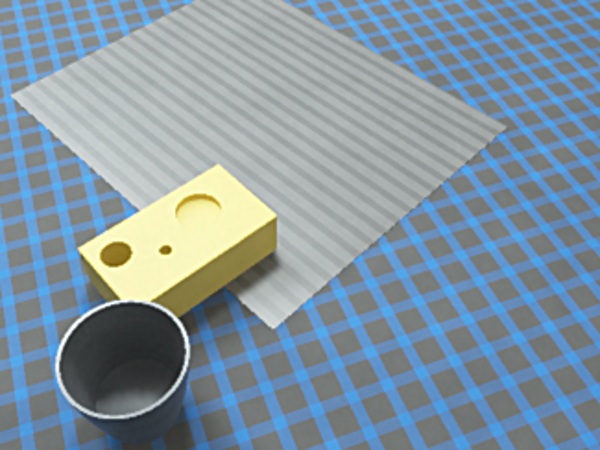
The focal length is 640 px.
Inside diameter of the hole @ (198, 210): 1.2 in
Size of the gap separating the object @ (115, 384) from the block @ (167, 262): 0.3 in
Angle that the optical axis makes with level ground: 51 deg
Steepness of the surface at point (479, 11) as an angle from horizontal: 0 deg
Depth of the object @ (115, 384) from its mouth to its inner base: 2.0 in
